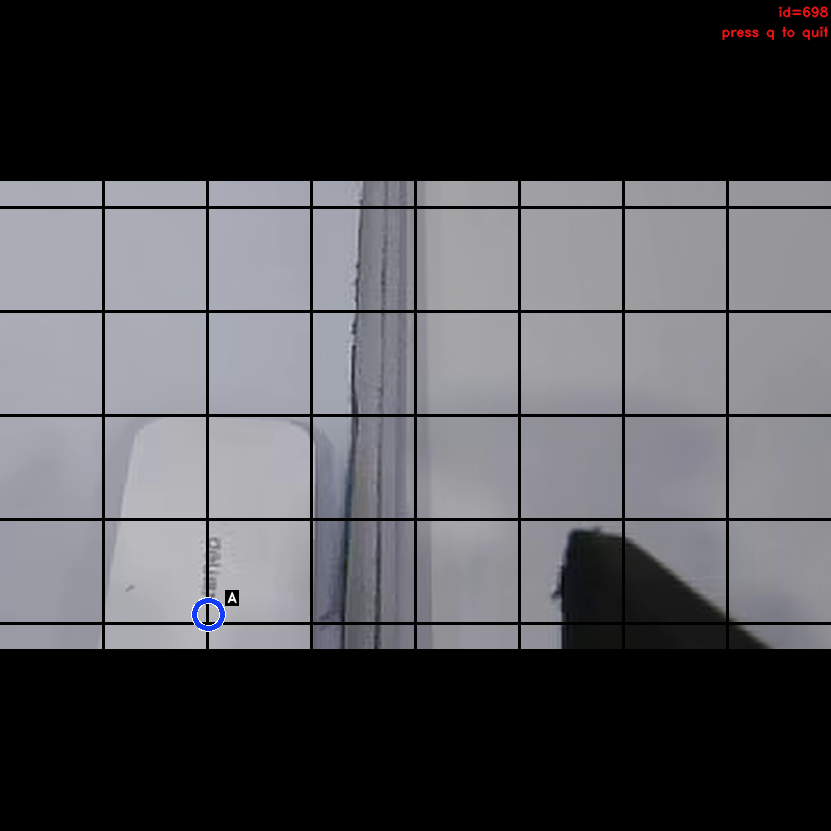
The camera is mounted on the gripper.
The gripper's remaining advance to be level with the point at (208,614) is 0.187 m.
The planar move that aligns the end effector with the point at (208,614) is 0.015 m left and 0.140 m down.
